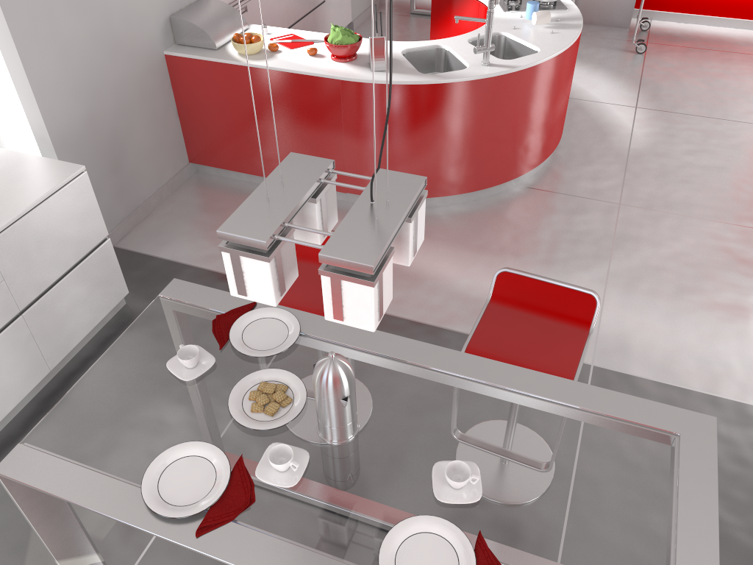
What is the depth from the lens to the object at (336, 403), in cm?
164.0
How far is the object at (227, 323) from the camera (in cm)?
203.4
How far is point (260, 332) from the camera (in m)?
1.982
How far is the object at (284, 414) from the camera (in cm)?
179.2
